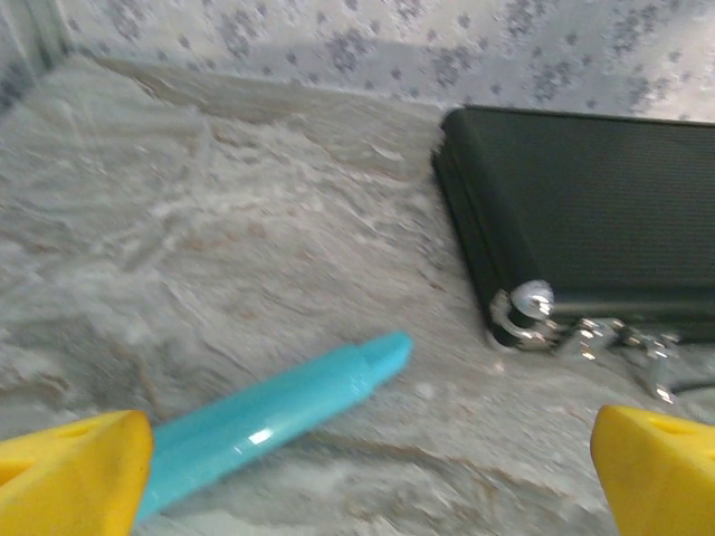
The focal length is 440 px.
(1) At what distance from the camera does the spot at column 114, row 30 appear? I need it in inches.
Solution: 18.3 inches
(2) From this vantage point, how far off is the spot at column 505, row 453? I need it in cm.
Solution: 24.6 centimeters
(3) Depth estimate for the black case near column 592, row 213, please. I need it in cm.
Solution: 29.1 centimeters
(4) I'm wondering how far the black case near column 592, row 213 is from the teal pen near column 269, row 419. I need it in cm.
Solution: 24.0 centimeters
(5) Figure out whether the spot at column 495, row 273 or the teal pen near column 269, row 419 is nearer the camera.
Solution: The teal pen near column 269, row 419
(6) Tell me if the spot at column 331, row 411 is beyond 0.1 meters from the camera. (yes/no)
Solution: Yes
